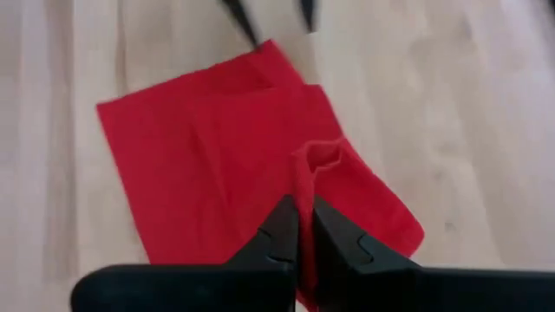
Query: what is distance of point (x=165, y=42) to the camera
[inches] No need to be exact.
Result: 11 in
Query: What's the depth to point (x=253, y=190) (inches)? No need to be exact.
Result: 10 in
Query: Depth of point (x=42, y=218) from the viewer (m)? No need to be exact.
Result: 0.24 m
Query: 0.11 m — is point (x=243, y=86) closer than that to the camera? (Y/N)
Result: N
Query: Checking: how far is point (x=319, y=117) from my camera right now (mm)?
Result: 273 mm
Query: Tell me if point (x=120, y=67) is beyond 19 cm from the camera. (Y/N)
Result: Y
